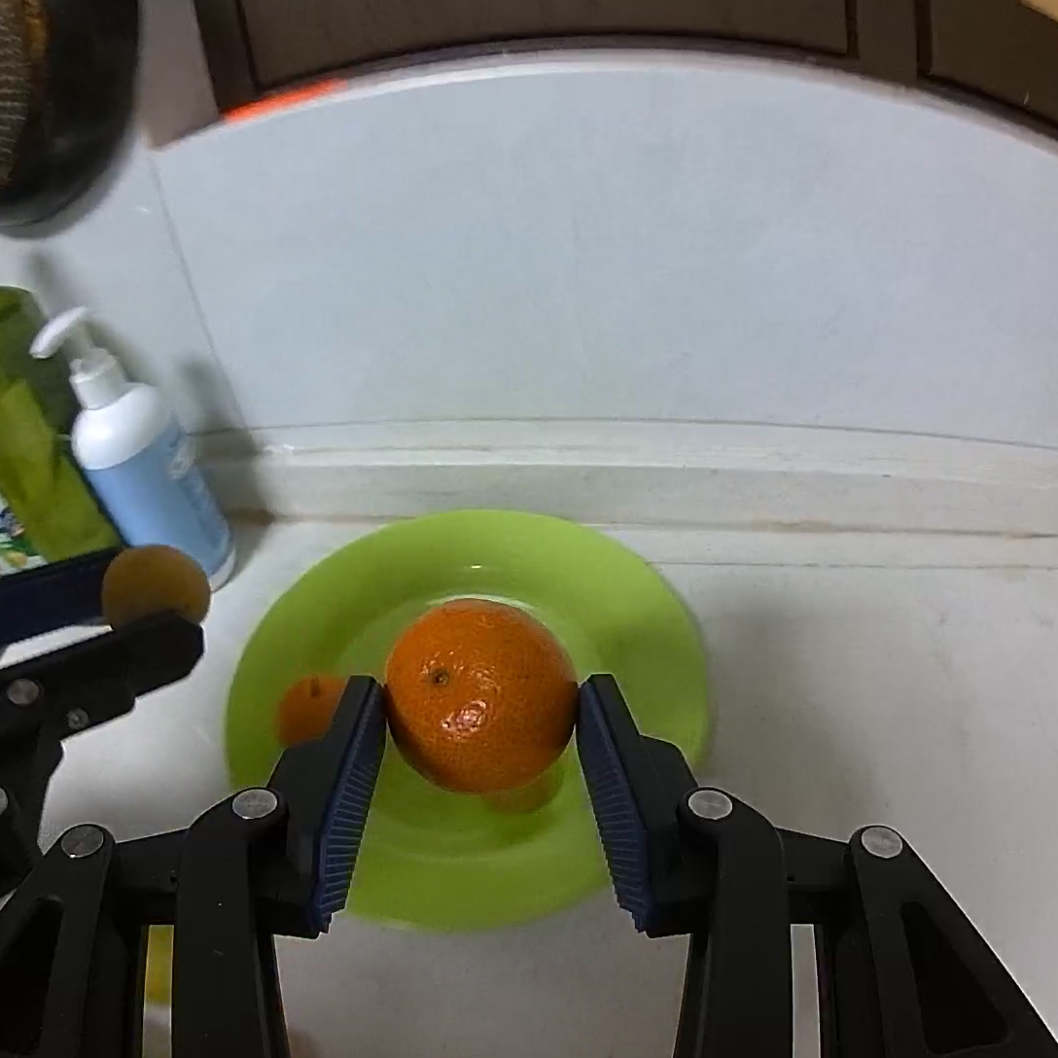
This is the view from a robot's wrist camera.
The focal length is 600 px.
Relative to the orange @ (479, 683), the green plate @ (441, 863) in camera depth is farther.
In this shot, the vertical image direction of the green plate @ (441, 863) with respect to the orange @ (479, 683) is down.
